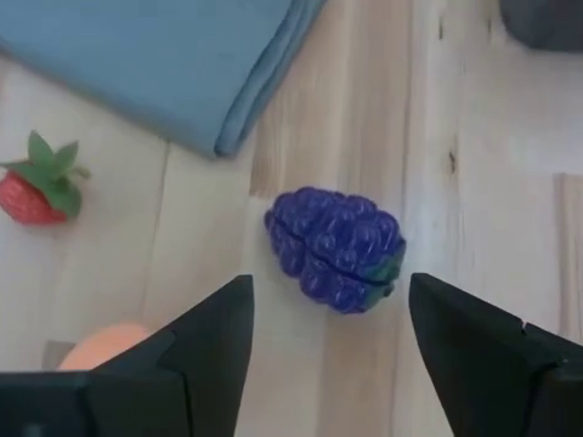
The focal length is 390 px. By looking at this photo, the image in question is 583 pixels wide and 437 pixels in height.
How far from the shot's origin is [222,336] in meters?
0.07

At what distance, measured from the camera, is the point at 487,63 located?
8.37 inches

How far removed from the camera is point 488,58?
21.3 centimetres

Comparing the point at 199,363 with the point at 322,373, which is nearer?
the point at 199,363

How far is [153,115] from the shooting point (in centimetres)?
19.4

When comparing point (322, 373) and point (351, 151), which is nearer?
point (322, 373)

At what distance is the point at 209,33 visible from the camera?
201 mm

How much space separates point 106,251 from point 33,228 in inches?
1.56

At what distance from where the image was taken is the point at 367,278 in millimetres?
149

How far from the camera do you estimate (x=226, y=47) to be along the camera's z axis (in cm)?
19.9

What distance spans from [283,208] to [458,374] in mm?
107

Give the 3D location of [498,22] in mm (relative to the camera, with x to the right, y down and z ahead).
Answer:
(115, -109, 217)

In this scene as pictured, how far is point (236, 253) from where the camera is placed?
0.19m

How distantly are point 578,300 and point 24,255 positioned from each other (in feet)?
0.89

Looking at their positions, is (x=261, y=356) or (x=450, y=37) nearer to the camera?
(x=261, y=356)

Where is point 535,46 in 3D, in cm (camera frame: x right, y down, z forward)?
(13.2, -9.3, 21.1)

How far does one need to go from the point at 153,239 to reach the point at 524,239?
184 mm
